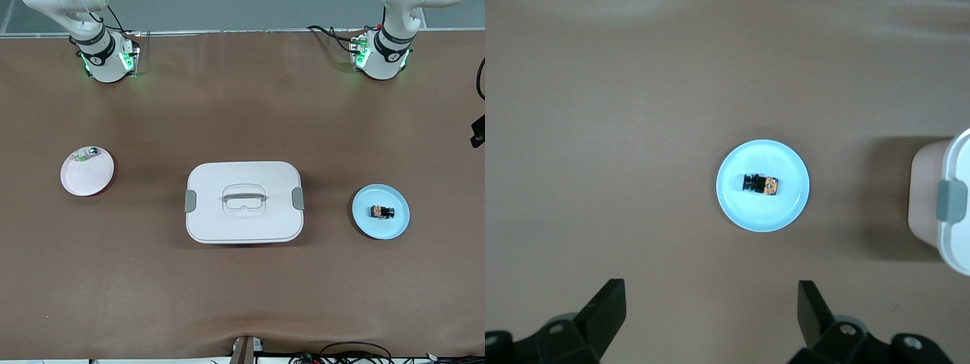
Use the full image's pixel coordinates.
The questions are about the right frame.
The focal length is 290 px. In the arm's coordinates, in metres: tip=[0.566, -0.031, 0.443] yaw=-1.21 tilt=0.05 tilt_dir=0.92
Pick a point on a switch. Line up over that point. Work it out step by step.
Switch: at (761, 184)
Spot straight below the gripper: (730, 205)
Offset right in the image ≈ 0.061 m
Offset up in the image ≈ 0.042 m
Image right, in the arm's axes = (cos(yaw), sin(yaw)) = (cos(-1.21), sin(-1.21)) = (0.353, -0.936)
Image up, in the arm's axes = (-sin(yaw), cos(yaw)) = (0.936, 0.353)
Move = offset right × image right + offset up × image up = 0.061 × (0.353, -0.936) + 0.042 × (0.936, 0.353) = (0.061, -0.042) m
Target = tip + move = (0.566, -0.031) + (0.061, -0.042) = (0.627, -0.073) m
Length of the move = √(0.061² + (-0.042)²) = 0.074 m
Lined up already (within 0.02 m)? 0.074 ≥ 0.02, so no
